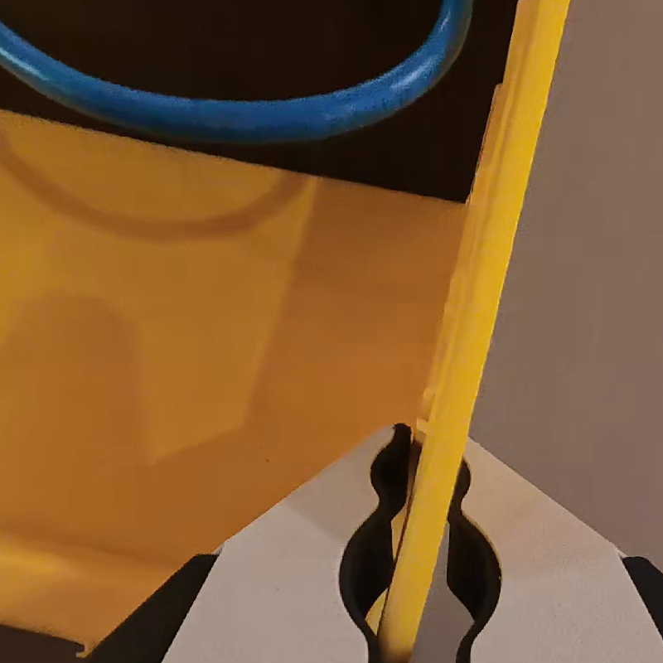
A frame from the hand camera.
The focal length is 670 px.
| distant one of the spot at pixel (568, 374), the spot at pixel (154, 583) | spot at pixel (568, 374) |
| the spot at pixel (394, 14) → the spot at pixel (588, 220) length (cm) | 10.1 |
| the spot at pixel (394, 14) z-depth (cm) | 16.1 |
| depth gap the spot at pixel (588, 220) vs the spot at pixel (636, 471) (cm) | 3.5 |
